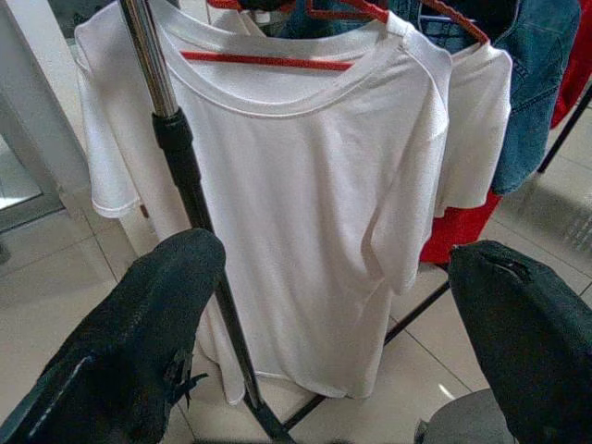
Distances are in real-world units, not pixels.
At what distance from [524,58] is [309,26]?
300mm

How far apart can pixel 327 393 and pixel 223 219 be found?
55.6 centimetres

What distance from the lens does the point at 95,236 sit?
117.9 cm

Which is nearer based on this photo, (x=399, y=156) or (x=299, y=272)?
(x=399, y=156)

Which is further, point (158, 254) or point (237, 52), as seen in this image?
point (237, 52)

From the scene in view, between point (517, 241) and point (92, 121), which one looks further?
point (517, 241)

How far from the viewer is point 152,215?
518mm

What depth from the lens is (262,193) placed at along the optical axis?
0.48 metres

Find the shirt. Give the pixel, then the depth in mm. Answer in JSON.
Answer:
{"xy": [305, 185], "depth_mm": 451}

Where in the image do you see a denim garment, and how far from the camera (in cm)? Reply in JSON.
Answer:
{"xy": [536, 83], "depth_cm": 51.9}

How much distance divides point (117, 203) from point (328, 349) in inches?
19.00

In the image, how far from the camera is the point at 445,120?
374mm

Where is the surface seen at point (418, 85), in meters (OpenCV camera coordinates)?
(0.113, -0.128, 0.348)

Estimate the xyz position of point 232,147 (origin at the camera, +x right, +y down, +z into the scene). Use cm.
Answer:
(-7.4, -8.7, 43.5)

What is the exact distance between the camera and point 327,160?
16.61 inches

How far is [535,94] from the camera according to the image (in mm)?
532

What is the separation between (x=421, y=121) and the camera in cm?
37.1

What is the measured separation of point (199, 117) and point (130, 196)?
0.16m

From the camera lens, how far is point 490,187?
64.3cm
